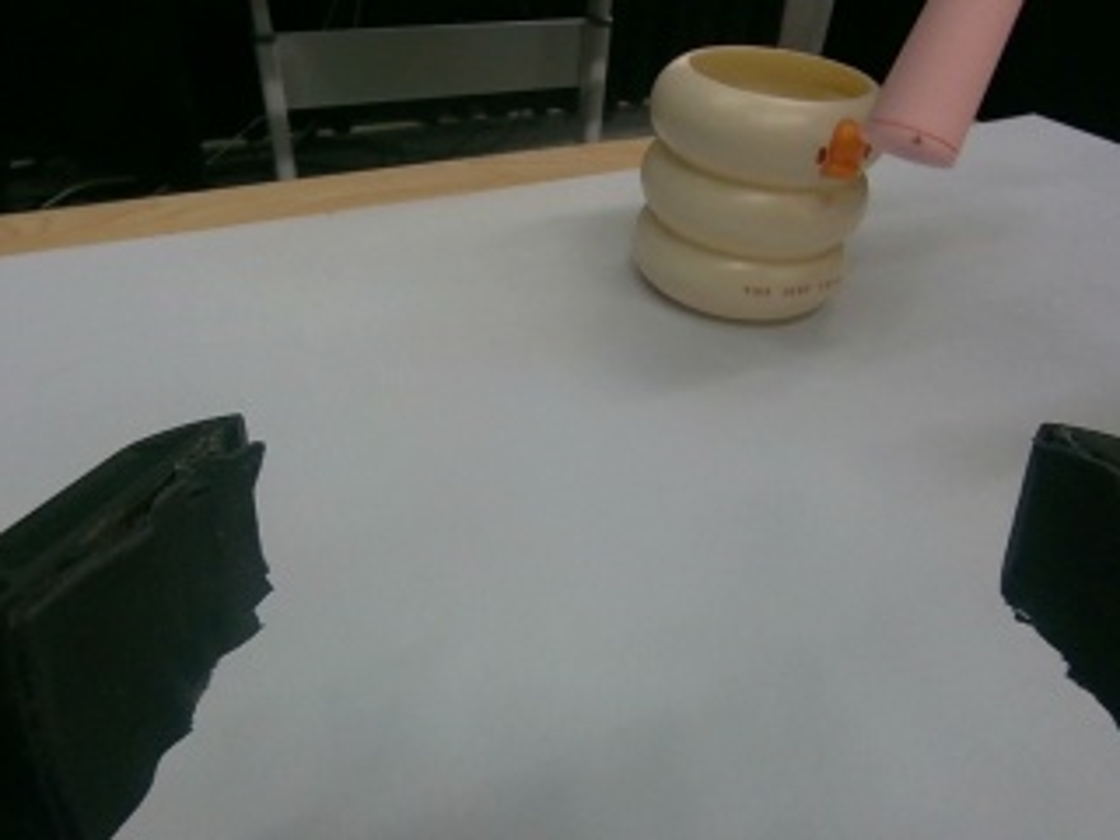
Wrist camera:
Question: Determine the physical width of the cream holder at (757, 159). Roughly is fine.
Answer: 4 inches

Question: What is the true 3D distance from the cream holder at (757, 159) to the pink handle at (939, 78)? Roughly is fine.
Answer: 3 inches

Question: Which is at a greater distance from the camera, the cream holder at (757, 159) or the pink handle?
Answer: The cream holder

